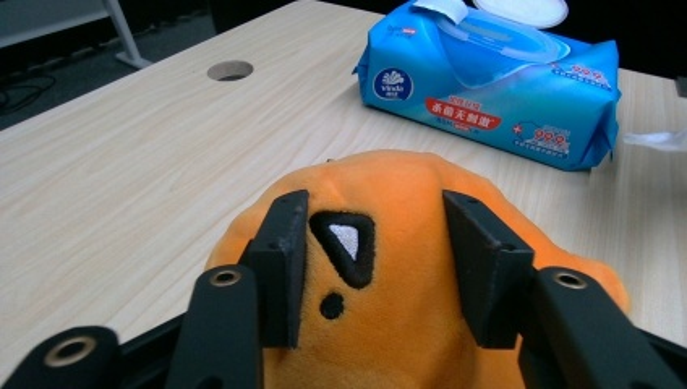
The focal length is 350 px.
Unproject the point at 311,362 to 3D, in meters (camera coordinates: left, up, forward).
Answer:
(0.008, -0.041, 0.085)

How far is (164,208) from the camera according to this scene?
9.50 inches

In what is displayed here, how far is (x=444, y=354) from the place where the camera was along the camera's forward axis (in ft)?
0.29

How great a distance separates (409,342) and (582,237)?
0.20 m

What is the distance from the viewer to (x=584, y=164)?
266 mm

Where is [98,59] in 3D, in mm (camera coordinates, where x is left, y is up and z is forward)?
(1347, 744, 1912)

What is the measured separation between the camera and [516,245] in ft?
0.24

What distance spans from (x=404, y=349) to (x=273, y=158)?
0.22 meters

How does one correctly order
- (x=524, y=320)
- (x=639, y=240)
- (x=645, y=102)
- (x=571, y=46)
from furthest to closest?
(x=645, y=102) → (x=571, y=46) → (x=639, y=240) → (x=524, y=320)

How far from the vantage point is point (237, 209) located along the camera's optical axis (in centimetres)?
24.1

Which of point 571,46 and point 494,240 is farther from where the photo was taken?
point 571,46

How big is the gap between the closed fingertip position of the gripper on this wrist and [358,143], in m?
0.19

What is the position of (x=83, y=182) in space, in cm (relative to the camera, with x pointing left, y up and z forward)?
(19.2, 0.9, 25.7)

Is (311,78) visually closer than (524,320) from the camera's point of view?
No

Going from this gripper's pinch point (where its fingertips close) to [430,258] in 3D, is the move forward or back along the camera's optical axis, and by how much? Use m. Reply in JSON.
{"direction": "back", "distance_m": 0.022}

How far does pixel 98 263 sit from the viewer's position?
209 mm

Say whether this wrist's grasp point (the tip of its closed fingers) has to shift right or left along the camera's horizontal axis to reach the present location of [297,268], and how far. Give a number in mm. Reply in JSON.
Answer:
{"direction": "left", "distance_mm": 20}

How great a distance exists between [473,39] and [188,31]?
2396mm

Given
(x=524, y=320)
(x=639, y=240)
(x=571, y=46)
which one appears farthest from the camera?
(x=571, y=46)

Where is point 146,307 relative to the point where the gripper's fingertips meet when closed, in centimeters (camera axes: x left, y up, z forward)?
(11.7, -5.4, 7.7)

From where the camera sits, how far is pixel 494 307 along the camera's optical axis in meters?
0.07

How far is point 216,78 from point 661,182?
408 millimetres

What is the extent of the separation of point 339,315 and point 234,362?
0.137ft

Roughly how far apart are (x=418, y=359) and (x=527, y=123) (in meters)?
0.23

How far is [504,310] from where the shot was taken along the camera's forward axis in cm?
7.5

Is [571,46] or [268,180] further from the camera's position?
[571,46]

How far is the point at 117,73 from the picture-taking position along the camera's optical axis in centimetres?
180.3
